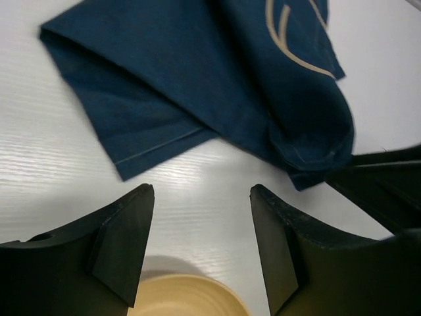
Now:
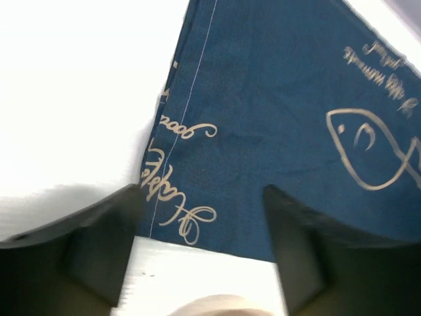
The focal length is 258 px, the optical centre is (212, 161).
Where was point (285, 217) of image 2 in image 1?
on the gripper
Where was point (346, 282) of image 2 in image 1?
on the gripper
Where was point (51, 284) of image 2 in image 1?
on the gripper
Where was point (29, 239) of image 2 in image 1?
on the gripper
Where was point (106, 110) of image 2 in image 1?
out of view
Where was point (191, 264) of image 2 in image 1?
hidden
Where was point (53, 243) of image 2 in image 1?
on the gripper
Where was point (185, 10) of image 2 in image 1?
out of view
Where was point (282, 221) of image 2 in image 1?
on the gripper
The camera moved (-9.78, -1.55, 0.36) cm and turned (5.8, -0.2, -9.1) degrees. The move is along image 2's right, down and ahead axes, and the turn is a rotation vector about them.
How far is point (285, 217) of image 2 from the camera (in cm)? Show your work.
Match in image 1: it moves with the camera, so can't triangulate
Depth by eye ≈ 11.0 cm
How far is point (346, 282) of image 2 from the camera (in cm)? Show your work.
Match in image 1: it moves with the camera, so can't triangulate
Depth by eye ≈ 6.1 cm
